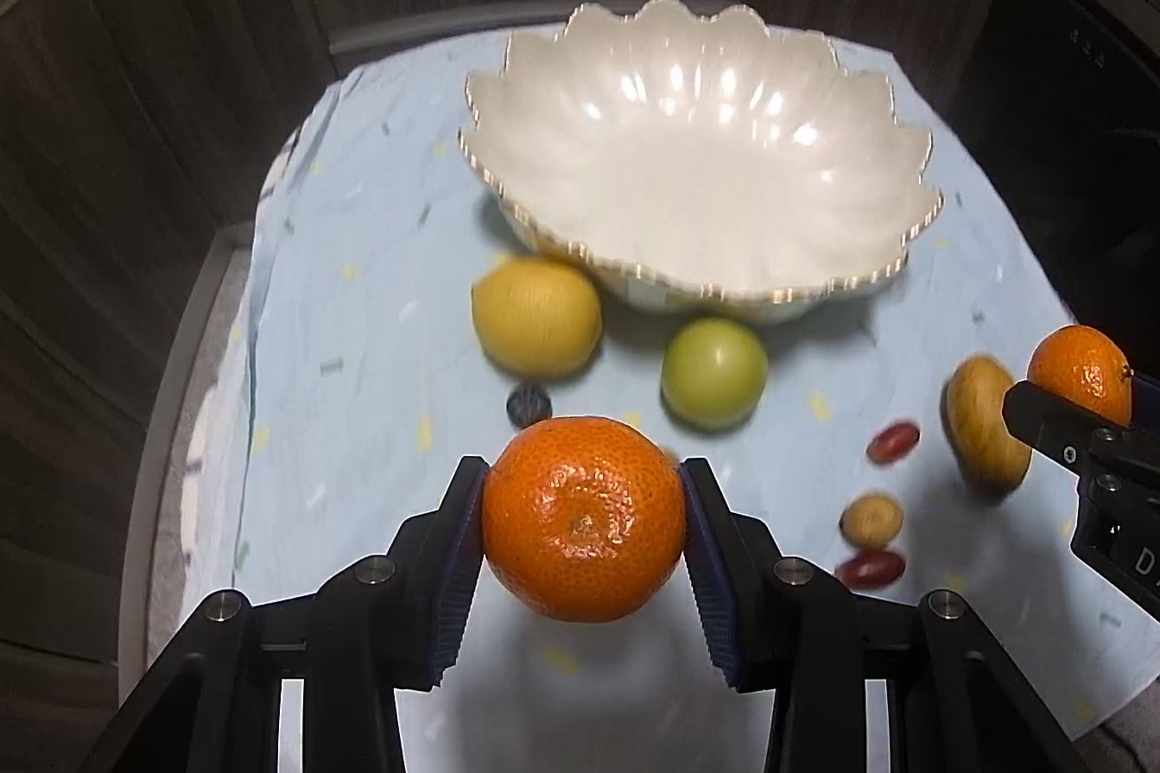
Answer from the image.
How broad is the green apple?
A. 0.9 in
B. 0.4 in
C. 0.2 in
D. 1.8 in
D
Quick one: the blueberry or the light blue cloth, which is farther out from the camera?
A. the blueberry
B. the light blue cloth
B
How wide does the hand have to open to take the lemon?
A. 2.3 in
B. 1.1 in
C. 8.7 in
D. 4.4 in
A
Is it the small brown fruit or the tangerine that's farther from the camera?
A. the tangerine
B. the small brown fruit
B
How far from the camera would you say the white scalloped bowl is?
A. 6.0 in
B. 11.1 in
B
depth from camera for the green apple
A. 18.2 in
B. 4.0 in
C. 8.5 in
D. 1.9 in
C
